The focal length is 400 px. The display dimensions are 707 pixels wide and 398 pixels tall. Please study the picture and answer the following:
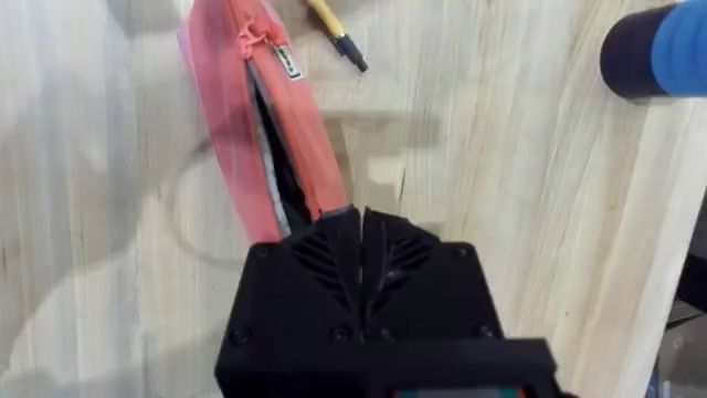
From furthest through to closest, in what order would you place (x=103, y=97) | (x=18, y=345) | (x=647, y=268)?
(x=647, y=268) > (x=18, y=345) > (x=103, y=97)

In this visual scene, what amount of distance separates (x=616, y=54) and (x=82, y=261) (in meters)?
0.494

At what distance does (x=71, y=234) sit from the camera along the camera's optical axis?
343 mm

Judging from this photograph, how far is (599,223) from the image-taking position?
405 mm

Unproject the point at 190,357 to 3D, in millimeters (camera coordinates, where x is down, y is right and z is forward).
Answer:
(155, -159, 382)

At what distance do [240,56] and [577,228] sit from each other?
0.350 m

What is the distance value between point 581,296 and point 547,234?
0.277 ft

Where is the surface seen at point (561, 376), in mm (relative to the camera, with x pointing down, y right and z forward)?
(201, 222, 442)

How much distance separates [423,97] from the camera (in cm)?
35.4

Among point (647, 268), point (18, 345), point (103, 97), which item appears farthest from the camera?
point (647, 268)

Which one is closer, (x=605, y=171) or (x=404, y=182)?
(x=404, y=182)

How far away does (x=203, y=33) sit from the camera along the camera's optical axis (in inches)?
10.77

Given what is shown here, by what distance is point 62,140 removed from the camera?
1.066 ft

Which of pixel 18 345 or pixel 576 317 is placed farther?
pixel 576 317

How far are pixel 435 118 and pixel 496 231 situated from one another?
0.415 feet

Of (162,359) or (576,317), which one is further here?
(576,317)

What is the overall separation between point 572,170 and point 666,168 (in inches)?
3.98

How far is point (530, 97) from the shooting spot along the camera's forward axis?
366 millimetres

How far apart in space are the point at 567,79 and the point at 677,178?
6.41 inches

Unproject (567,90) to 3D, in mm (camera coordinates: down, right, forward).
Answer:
(-94, 190, 369)

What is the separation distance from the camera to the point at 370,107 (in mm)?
350

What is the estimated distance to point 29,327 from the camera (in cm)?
35.6

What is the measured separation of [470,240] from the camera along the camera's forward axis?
391mm
